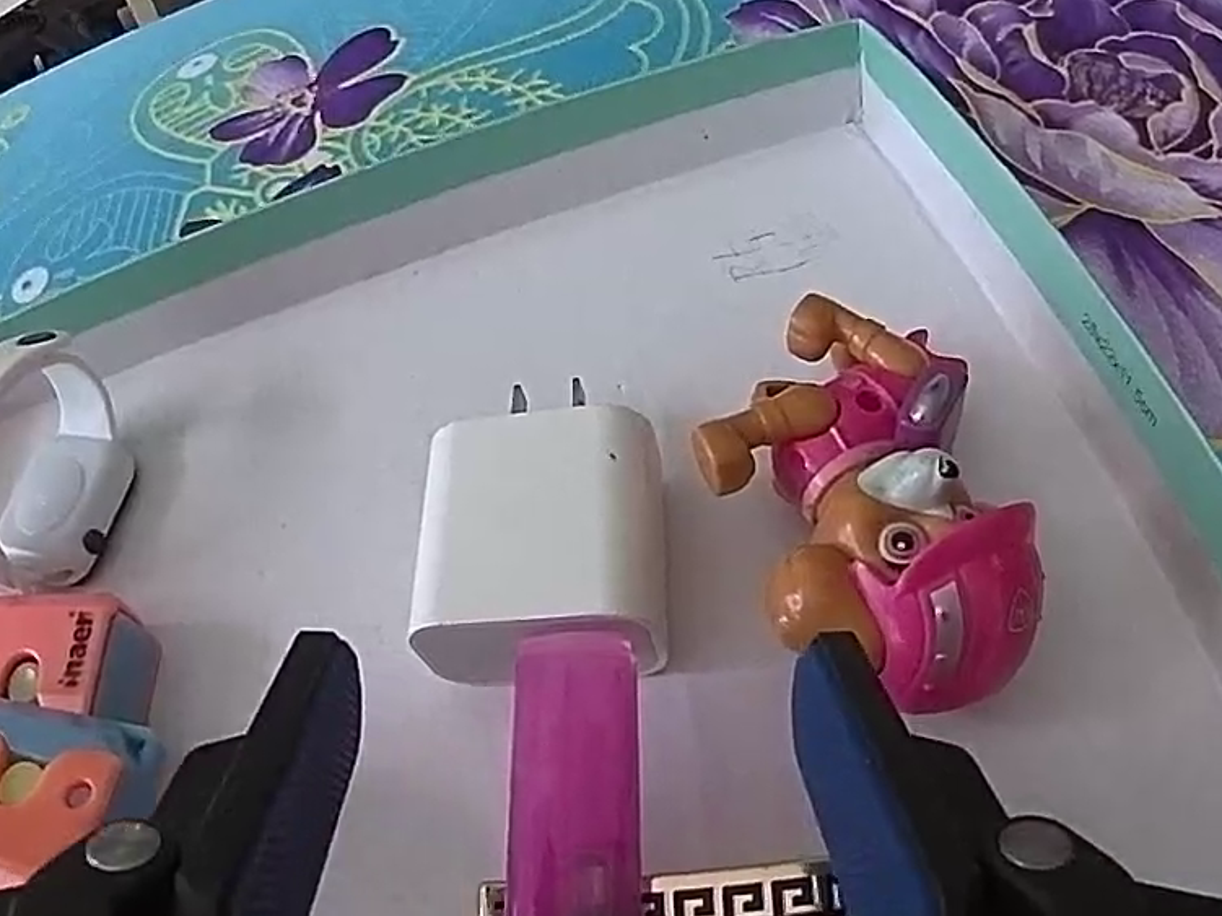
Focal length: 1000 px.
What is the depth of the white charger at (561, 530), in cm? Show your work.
Real span: about 4.1 cm
Endpoints: (421, 535), (663, 528)
Span in pixels = sqrt((663 - 421)^2 + (535 - 528)^2) = 242 px
Depth = focal length * real span / span in pixels = 1000 * 4.1 / 242 = 16.9 cm
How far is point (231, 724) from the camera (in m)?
0.183
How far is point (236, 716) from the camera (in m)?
0.184
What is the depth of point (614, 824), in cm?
13.4
